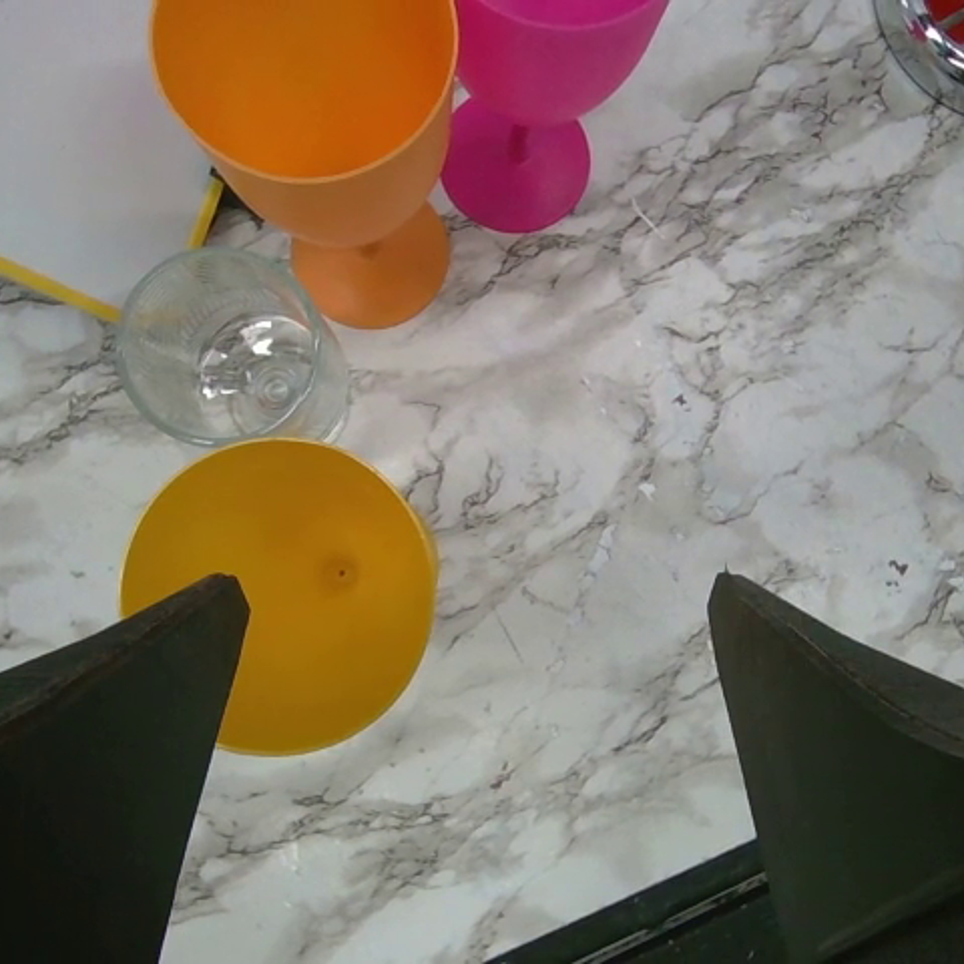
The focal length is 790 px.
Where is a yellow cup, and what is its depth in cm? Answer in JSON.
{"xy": [334, 561], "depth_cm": 24.8}
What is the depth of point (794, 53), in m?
0.40
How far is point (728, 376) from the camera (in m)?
0.39
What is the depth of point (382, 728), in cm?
36.9
